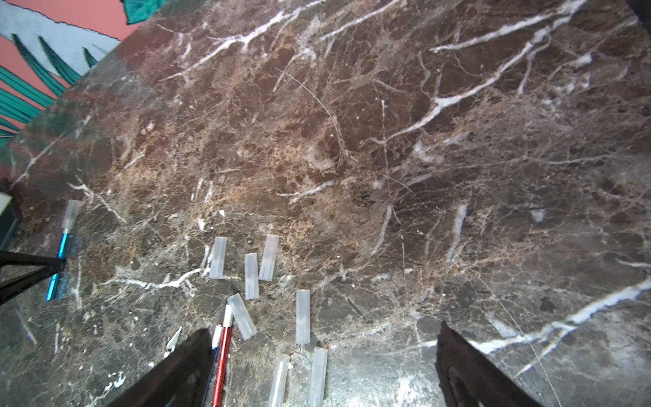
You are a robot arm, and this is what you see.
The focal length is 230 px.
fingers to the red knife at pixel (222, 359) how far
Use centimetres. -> 18.4 centimeters.
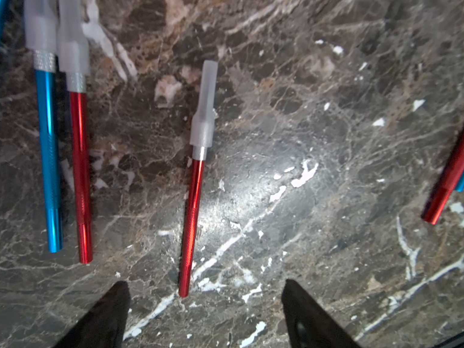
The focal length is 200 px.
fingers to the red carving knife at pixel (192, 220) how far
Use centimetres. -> 4.2 centimeters.
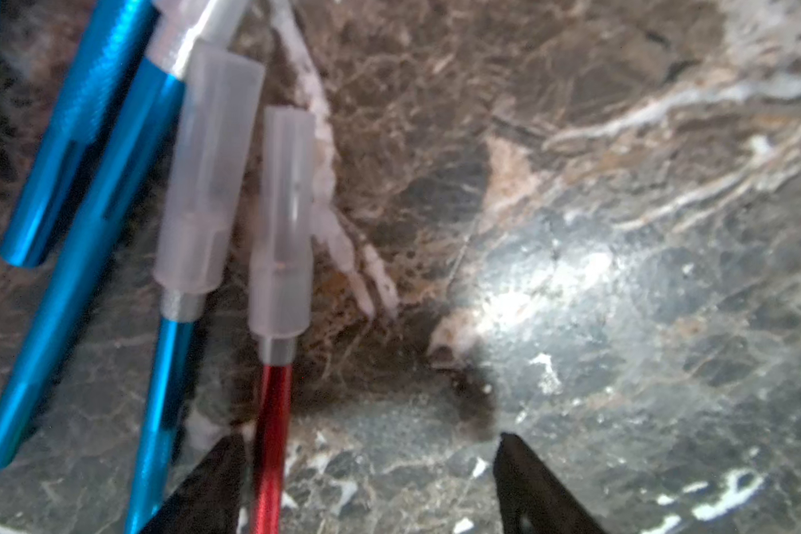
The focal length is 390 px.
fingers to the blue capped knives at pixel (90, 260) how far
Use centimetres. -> 7.4 centimeters.
